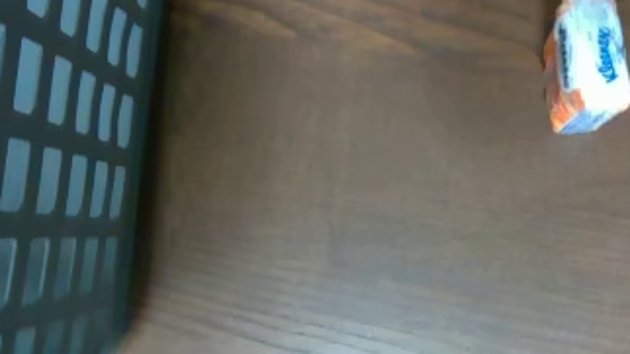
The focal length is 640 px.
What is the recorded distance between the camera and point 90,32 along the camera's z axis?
0.982ft

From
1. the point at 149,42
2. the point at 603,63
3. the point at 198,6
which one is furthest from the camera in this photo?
the point at 198,6

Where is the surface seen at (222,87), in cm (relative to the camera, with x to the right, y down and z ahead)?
(-5.2, -5.2, 39.5)

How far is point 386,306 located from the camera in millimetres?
360

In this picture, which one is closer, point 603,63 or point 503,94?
point 603,63

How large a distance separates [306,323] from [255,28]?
0.578 ft

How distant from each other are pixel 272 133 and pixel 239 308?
103 millimetres

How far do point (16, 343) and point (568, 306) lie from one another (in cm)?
26.8

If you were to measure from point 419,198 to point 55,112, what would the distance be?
18.7cm

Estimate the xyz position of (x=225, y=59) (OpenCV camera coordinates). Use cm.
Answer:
(-5.0, -6.8, 39.7)

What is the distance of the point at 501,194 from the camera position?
35.3 cm

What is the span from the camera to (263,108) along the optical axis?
0.389m

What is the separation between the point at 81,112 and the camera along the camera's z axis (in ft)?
0.977

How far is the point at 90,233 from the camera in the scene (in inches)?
12.56

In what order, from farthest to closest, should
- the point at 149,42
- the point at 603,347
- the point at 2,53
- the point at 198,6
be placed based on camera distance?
the point at 198,6, the point at 149,42, the point at 603,347, the point at 2,53

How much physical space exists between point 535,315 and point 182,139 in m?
0.230

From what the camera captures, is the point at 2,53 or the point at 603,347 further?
the point at 603,347

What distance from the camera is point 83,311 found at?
1.062 feet

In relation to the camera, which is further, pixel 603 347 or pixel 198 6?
pixel 198 6

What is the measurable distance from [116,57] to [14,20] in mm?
87

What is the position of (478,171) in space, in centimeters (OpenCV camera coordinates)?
(9.4, -0.3, 35.8)

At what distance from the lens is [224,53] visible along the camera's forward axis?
398 millimetres

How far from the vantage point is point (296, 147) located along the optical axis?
0.382 meters
